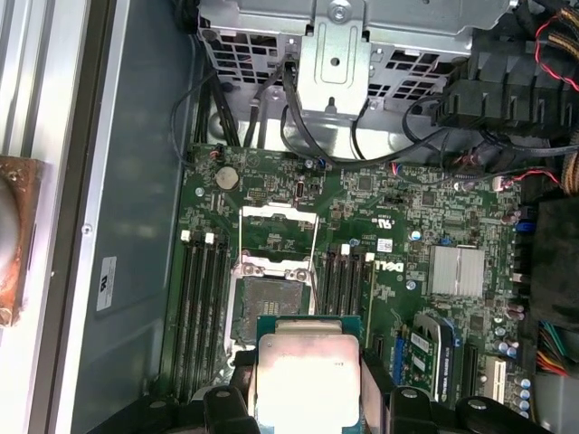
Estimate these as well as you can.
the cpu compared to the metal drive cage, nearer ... cpu
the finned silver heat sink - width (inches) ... 1.8
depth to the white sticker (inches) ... 8.2
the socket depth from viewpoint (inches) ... 12.3
